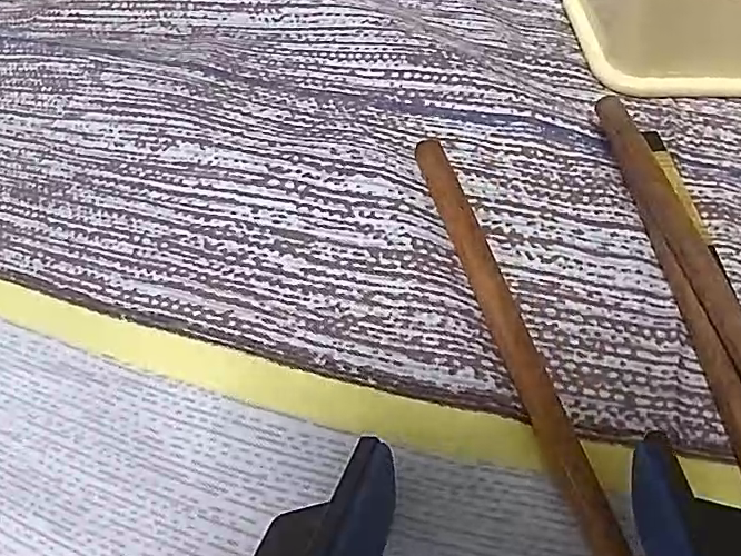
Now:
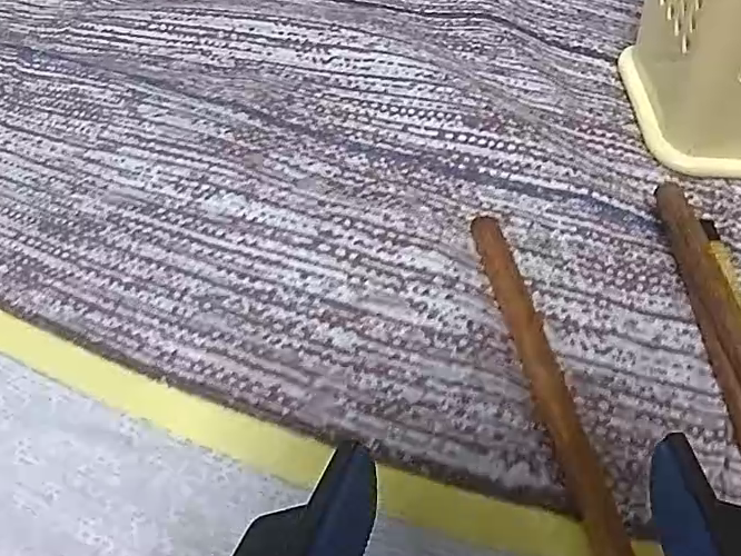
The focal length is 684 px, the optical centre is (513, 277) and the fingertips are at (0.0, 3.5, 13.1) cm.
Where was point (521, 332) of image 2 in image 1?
[465, 246]
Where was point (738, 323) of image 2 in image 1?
[686, 227]
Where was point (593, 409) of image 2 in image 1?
[540, 315]
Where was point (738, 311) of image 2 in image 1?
[686, 216]
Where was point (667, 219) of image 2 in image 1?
[610, 134]
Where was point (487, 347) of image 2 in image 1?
[432, 261]
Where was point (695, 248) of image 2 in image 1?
[640, 159]
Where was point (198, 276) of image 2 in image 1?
[157, 219]
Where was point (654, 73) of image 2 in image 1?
[597, 5]
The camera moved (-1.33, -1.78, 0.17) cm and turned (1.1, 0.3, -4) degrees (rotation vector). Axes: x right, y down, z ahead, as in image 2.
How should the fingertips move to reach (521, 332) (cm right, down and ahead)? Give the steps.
Match in image 1: (465, 246)
Lens distortion: small
With the camera's turn undone = (465, 246) rotated by (-1.1, -0.3, 4) degrees = (463, 256)
Shift in y = 256 - 332 = -76 px
Pixels from centre = 256 - 277 = -21 px
Depth = (focal length · move down - pixels from centre · move ahead) / shift = (684 · (-1.78) - (-21) · 0.17) / (-76) = (-1217.52 - (-3.57)) / (-76) = -1213.95 / (-76) = 16.0 cm
Right of the camera = (x - centre x) · depth / focal length = (521 - 513) · 16.0 / 684 = 0.2 cm
Down from the camera = (y - centre y) · depth / focal length = (332 - 277) · 16.0 / 684 = 1.3 cm
From the fingertips = (right, down, depth) - fingertips = (0.2, 1.3, 16.0) - (0.0, 3.5, 13.1) = (0.2, -2.2, 2.9) cm
Between the fingers? no
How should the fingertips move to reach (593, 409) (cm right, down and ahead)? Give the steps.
Match in image 1: (540, 315)
Lens distortion: small
With the camera's turn undone = (540, 315) rotated by (-1.1, -0.3, 4) degrees = (533, 330)
Shift in y = 330 - 409 = -79 px
Pixels from centre = 330 - 277 = 53 px
Depth = (focal length · move down - pixels from centre · move ahead) / shift = (684 · (-1.78) - 53 · 0.17) / (-79) = (-1217.52 - 9.01) / (-79) = -1226.53 / (-79) = 15.5 cm
Right of the camera = (x - centre x) · depth / focal length = (593 - 513) · 15.5 / 684 = 1.8 cm
Down from the camera = (y - centre y) · depth / focal length = (409 - 277) · 15.5 / 684 = 3.0 cm
From the fingertips = (right, down, depth) - fingertips = (1.8, 3.0, 15.5) - (0.0, 3.5, 13.1) = (1.8, -0.5, 2.4) cm
Between the fingers? no
